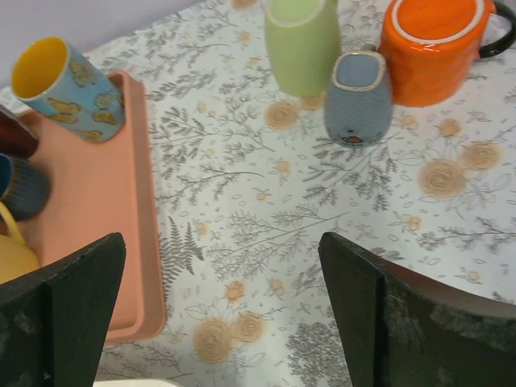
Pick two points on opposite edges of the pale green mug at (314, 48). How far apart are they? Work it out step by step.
Physical span ≈ 7.9 cm
Opposite edges: (267, 48), (340, 48)
Span in the image = 340 − 267 = 73 px
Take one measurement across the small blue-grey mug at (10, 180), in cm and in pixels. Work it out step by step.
Physical span ≈ 6.0 cm
Opposite edges: (2, 203), (20, 158)
Span in the image = √((20 − 2)² + (203 − 158)²) = 48 px
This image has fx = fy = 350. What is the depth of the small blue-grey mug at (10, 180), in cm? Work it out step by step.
Depth = focal length × physical span ÷ span in the image = 350 × 6.0 ÷ 48 = 43.8 cm
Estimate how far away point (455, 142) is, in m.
0.342
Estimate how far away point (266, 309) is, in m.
0.353
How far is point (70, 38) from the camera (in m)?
0.549
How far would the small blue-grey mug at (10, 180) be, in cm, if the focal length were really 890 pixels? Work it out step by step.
Depth = focal length × physical span ÷ span in the image = 890 × 6.0 ÷ 48 = 111.2 cm
